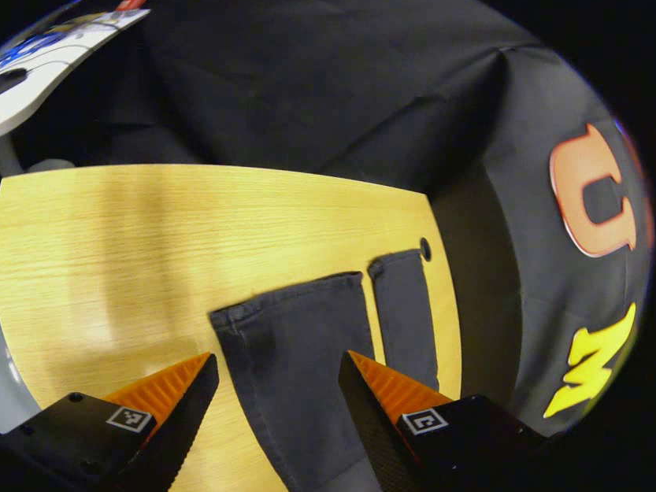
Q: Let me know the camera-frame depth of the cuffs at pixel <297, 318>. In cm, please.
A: 22.8 cm
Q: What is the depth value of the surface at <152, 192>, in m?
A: 0.166 m
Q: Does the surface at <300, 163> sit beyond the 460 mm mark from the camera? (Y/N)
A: Y
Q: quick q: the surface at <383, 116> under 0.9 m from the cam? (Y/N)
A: Y
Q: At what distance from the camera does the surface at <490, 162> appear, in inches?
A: 18.7 in
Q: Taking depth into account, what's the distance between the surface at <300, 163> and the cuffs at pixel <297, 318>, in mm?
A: 583 mm
